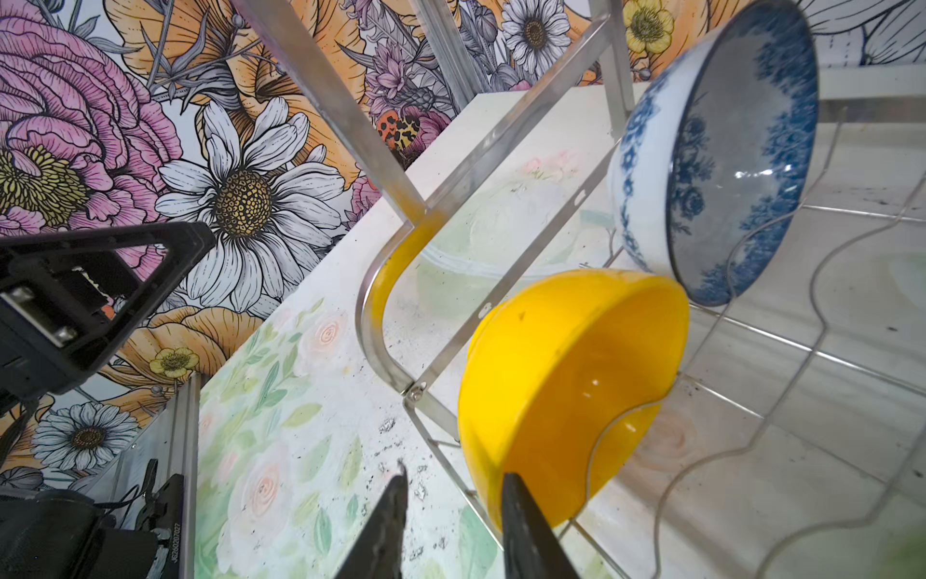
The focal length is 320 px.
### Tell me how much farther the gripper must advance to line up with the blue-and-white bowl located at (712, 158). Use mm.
approx. 133 millimetres

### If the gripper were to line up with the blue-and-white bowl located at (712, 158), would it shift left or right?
right

